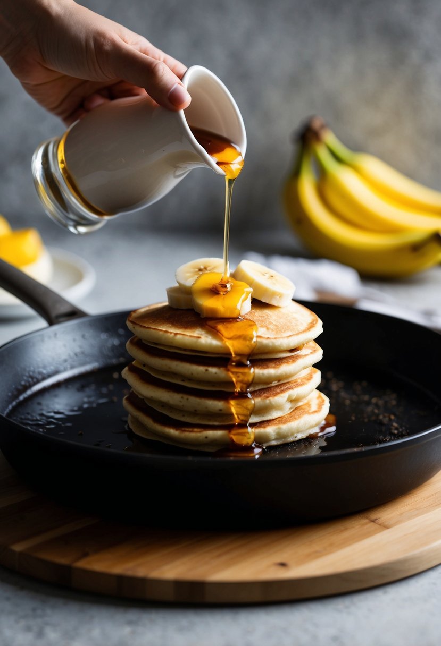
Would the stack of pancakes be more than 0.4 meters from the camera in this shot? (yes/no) yes
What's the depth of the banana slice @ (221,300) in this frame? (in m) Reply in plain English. I'd estimate 0.590 meters.
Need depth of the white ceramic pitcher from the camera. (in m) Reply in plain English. Maybe 0.602 meters.
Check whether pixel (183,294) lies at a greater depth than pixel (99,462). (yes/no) yes
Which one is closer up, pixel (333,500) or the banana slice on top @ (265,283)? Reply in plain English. I'd say pixel (333,500).
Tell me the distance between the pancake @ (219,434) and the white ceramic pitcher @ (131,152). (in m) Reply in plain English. About 0.156 meters, straight-line.
